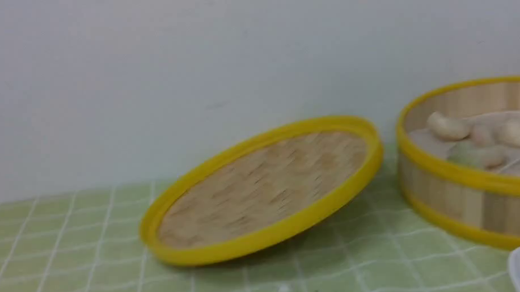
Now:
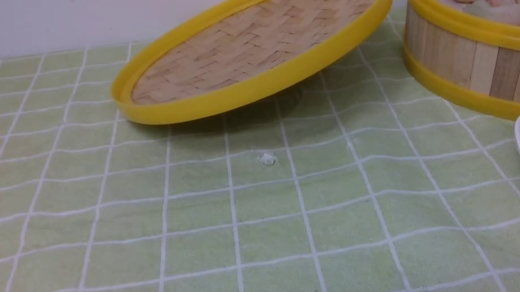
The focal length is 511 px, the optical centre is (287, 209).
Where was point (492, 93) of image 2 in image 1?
[485, 227]
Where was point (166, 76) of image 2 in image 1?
[189, 213]
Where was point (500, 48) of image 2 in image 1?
[485, 191]
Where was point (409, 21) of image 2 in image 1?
[400, 160]
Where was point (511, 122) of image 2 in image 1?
[506, 254]
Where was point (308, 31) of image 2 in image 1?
[316, 172]
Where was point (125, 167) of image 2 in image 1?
out of view
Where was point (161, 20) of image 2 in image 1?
[183, 161]
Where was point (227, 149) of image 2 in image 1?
[246, 283]
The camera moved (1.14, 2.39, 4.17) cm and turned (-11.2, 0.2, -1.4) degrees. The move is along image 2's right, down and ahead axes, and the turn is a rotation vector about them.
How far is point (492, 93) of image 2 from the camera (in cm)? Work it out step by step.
Match in image 1: (485, 227)
Lens distortion: small
Corrected for the turn = (485, 227) rotated by (11.2, -0.2, 1.4) degrees = (486, 131)
Shift in y = 131 - 93 = 38 px
Pixels from centre = 131 - 209 = -78 px
Depth = (focal length * move down - pixels from centre * move ahead) / shift = (511 * 2.39 - (-78) * 4.17) / 38 = (1221.29 - (-325.26)) / 38 = 1546.55 / 38 = 40.7 cm
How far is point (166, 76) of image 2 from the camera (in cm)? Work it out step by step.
Match in image 1: (189, 213)
Lens distortion: small
Corrected for the turn = (189, 213) rotated by (11.2, -0.2, 1.4) degrees = (187, 109)
Shift in y = 109 - 76 = 33 px
Pixels from centre = 109 - 209 = -100 px
Depth = (focal length * move down - pixels from centre * move ahead) / shift = (511 * 2.39 - (-100) * 4.17) / 33 = (1221.29 - (-417)) / 33 = 1638.29 / 33 = 49.6 cm
